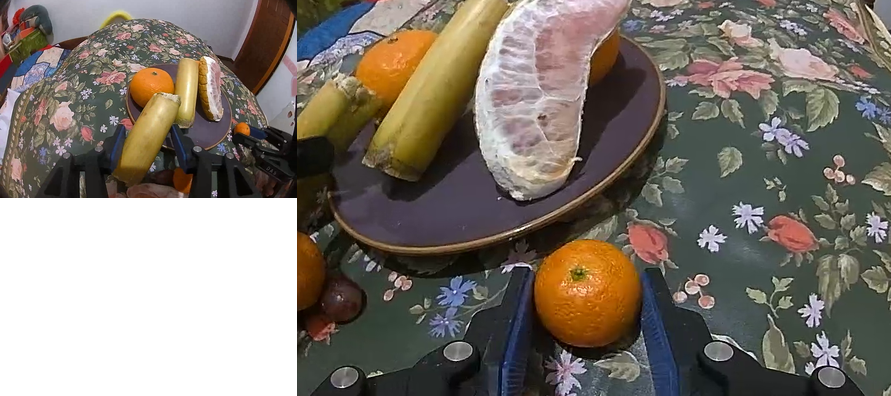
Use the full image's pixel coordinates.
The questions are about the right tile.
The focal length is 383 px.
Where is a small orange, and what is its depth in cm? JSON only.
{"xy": [589, 294], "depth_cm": 10.3}
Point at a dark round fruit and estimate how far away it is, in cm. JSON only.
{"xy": [342, 298], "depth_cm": 13.5}
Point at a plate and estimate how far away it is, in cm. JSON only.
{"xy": [447, 205], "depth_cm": 17.1}
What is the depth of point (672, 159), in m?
0.170
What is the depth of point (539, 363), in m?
0.117
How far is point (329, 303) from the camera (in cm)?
13.2
